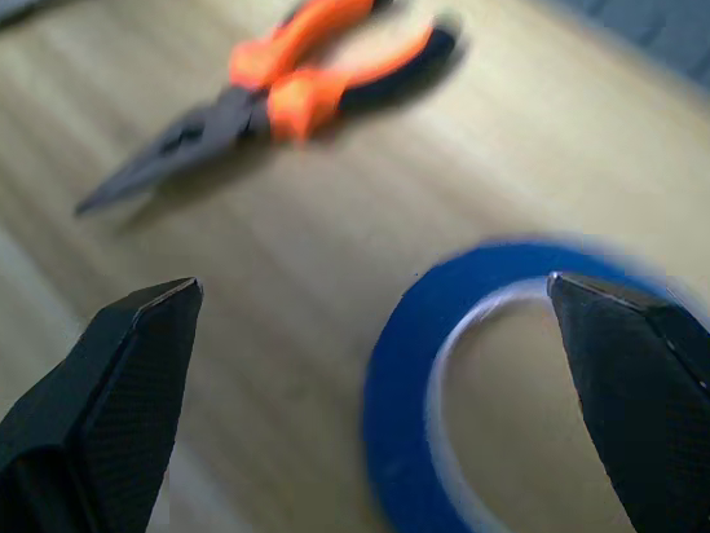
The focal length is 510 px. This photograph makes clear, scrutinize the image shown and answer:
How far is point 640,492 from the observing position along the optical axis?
7.5cm

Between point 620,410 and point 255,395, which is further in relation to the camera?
point 255,395

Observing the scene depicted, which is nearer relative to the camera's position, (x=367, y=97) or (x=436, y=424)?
(x=436, y=424)

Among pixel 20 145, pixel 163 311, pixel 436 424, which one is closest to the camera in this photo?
pixel 163 311

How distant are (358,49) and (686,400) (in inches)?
7.57

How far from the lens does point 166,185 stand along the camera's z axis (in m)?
0.184

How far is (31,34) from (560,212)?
0.775 feet

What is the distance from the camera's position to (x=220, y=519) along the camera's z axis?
0.139 m

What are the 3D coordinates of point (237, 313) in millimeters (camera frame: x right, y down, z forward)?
(-39, 15, 165)

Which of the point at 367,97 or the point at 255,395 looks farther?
the point at 367,97

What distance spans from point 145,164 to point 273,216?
0.165 feet

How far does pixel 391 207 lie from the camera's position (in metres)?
0.186

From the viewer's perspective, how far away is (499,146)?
0.666ft

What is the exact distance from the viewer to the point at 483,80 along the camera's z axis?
8.57 inches

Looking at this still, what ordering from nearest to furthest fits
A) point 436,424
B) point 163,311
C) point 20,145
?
point 163,311
point 436,424
point 20,145

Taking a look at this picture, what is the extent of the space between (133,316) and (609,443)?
3.00 inches

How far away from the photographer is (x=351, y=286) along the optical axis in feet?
0.561

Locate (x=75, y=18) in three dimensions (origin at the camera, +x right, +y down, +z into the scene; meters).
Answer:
(-0.127, -0.113, 0.220)

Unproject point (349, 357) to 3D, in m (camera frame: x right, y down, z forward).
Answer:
(-0.002, 0.028, 0.160)

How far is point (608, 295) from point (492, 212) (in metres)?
0.107

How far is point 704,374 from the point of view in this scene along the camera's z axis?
6.6cm

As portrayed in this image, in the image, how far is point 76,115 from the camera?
0.197m

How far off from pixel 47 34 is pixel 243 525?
8.62 inches
